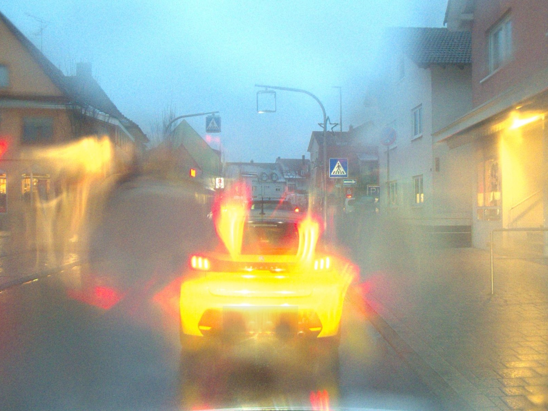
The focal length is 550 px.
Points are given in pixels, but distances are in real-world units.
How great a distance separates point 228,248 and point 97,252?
1343 cm

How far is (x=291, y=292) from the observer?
210 inches

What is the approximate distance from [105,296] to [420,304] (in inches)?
199

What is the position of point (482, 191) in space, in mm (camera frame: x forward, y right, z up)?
(16642, 6277, 389)

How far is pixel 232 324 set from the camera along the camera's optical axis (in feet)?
17.2

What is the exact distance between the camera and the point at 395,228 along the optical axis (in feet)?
87.0

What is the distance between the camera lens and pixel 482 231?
16.5 m

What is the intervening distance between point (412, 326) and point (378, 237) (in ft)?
50.9

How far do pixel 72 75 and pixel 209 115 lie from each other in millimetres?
10272

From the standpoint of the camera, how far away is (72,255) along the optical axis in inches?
716

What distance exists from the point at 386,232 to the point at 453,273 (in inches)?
523

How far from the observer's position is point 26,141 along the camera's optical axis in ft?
123

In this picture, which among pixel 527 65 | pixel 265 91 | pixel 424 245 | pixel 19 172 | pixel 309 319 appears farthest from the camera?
pixel 19 172

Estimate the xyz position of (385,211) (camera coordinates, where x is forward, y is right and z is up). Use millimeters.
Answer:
(28521, 5780, -315)

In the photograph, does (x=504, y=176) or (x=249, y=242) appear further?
(x=504, y=176)

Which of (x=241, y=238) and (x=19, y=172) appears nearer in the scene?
(x=241, y=238)

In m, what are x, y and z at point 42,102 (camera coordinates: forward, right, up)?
(33.75, -14.13, 5.98)

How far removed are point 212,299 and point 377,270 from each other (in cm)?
750

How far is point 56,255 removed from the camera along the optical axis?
16.4 metres

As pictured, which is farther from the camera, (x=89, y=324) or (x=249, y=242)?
(x=89, y=324)

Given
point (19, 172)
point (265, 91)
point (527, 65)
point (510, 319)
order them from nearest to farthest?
point (510, 319)
point (527, 65)
point (265, 91)
point (19, 172)

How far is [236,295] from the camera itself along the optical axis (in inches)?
210

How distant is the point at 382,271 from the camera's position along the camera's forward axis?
11894 mm
